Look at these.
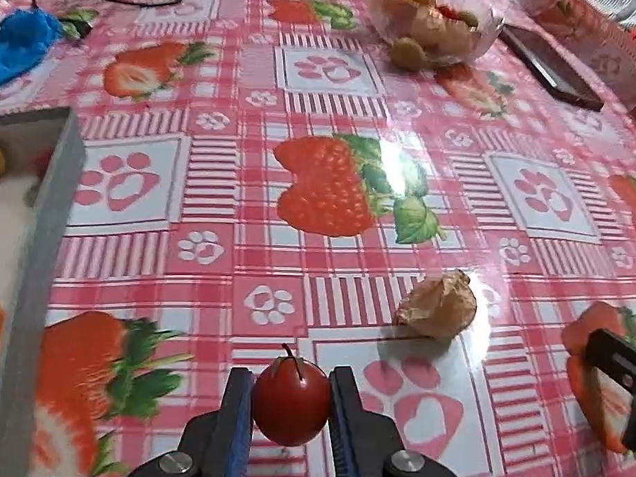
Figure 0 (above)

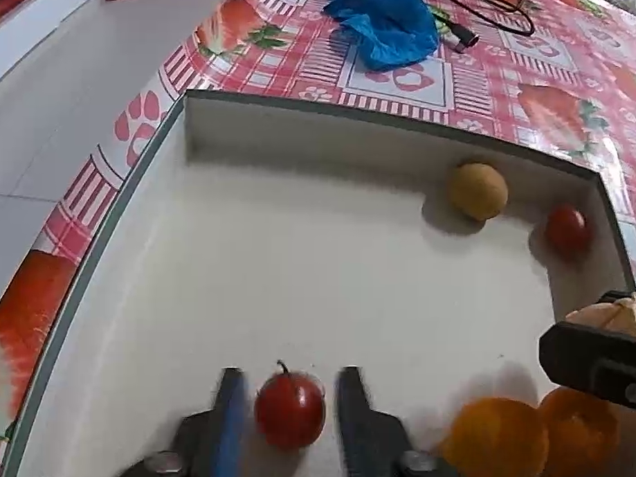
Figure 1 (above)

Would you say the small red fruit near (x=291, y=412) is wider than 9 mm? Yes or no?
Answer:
Yes
